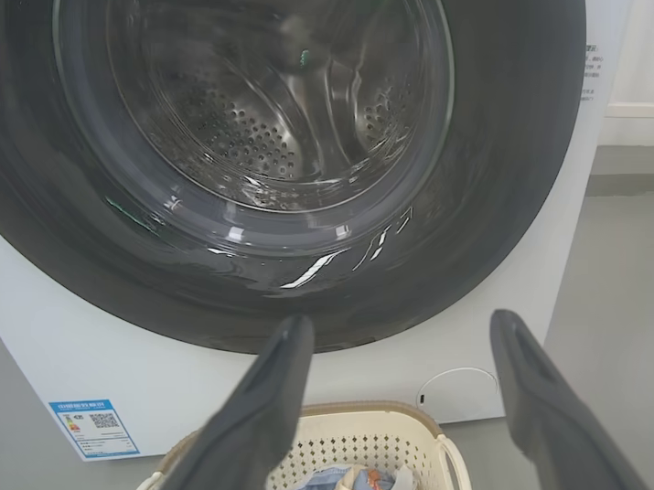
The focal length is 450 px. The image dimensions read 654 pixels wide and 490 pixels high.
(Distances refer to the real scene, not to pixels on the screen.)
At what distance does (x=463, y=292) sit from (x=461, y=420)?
0.291 m

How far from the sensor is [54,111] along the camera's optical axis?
378mm

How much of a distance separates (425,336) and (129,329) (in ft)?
1.000

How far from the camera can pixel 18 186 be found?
386mm

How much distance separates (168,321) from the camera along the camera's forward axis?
0.443 metres

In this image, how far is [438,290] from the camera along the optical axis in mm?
413

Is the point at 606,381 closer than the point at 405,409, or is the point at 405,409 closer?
the point at 405,409

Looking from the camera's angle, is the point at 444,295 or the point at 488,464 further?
the point at 488,464

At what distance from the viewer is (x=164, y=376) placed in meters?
0.527

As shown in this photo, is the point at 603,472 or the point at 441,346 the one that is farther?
the point at 441,346

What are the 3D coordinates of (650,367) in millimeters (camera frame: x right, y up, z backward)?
(523, -203, -653)

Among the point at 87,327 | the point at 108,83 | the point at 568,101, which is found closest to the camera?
the point at 568,101

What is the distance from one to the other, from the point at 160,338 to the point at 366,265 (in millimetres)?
229

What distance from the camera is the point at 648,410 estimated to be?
586mm

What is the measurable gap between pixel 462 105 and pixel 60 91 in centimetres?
30.5

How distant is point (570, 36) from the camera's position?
290 mm

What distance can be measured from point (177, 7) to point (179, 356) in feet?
1.100

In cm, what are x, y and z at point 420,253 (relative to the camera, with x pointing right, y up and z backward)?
(8.5, -0.8, -40.5)

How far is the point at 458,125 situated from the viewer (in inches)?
14.07

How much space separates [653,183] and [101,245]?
1.358 m

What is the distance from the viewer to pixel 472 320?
492 mm

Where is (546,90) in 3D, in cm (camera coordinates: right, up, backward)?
(16.3, 11.6, -31.4)

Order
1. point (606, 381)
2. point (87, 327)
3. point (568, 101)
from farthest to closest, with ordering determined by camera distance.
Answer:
point (606, 381) → point (87, 327) → point (568, 101)
